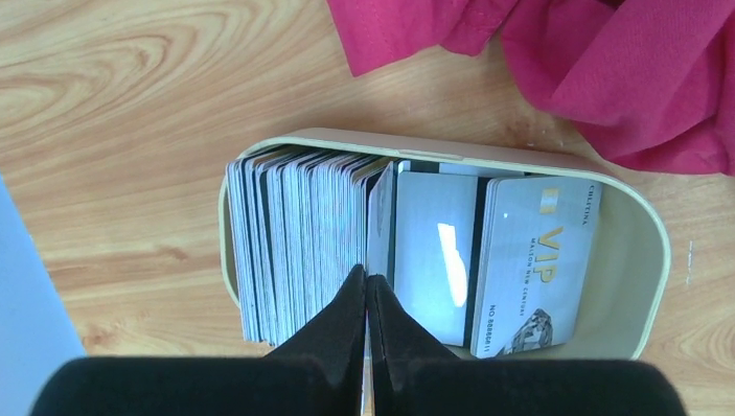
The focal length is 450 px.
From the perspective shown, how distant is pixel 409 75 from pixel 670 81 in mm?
109

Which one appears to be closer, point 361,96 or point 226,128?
point 361,96

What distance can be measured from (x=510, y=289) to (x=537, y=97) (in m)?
0.09

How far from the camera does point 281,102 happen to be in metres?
0.23

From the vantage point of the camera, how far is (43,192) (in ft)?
0.96

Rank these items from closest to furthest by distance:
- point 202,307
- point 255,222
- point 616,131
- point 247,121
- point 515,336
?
1. point 616,131
2. point 255,222
3. point 515,336
4. point 247,121
5. point 202,307

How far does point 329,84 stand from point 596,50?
0.406 ft

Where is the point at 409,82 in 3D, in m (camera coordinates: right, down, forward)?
(0.020, -0.059, 0.213)

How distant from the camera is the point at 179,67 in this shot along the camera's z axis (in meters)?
0.24

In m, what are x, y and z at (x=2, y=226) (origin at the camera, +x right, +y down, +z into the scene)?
(-0.262, 0.013, 0.323)

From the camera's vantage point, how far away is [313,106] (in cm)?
22.9

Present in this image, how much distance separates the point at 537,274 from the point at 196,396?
190 mm

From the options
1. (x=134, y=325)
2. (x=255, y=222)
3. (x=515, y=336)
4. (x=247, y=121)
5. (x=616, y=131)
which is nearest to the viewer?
(x=616, y=131)

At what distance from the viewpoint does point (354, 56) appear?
21.0cm

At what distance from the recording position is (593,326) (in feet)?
0.68

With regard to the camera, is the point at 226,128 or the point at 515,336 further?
the point at 226,128

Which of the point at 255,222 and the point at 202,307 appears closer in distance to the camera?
the point at 255,222

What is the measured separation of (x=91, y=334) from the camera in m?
0.32

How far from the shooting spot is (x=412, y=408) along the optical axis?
0.04m

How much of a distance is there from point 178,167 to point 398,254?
14.0 cm

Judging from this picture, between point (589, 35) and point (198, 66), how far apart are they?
7.31 inches

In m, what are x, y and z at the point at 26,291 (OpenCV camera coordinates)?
(-0.256, 0.062, 0.336)

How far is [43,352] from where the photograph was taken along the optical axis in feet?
1.12
